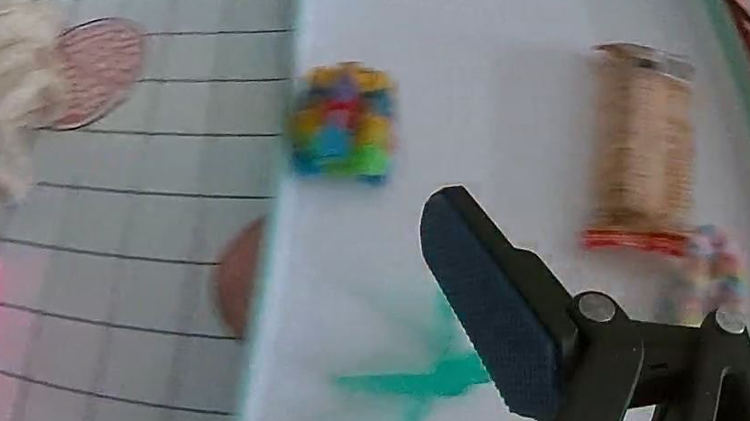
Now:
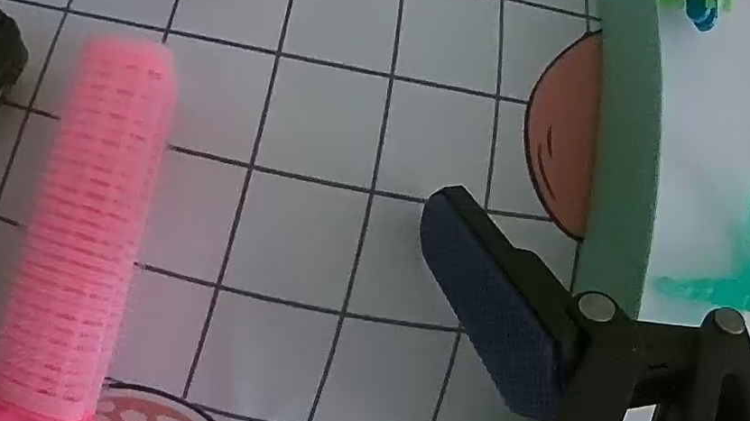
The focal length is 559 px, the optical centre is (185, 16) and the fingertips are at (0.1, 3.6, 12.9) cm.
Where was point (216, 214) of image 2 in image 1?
[21, 338]
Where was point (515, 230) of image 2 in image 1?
[200, 345]
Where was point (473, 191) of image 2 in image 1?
[173, 322]
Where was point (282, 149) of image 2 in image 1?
[57, 301]
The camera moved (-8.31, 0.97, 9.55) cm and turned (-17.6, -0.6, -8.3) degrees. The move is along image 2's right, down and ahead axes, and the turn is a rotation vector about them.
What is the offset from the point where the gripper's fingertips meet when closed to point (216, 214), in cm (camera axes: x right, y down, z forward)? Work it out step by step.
In image 1: (21, 338)
Lens distortion: too large to triangulate
Depth by eye ≈ 12.4 cm
Right of the camera ≈ 0.7 cm
Down from the camera ≈ 4.6 cm
Offset = (right, down, depth) − fingertips = (0.7, 4.6, 12.4) − (0.1, 3.6, 12.9) = (0.6, 1.0, -0.5) cm
Is that point where the fingertips would close? yes
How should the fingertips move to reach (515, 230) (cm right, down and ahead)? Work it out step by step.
In image 1: (200, 345)
Lens distortion: too large to triangulate
Depth by eye ≈ 11.1 cm
Right of the camera ≈ 8.0 cm
Down from the camera ≈ 5.2 cm
Offset = (right, down, depth) − fingertips = (8.0, 5.2, 11.1) − (0.1, 3.6, 12.9) = (7.9, 1.6, -1.8) cm
Is that point where the fingertips would close? no
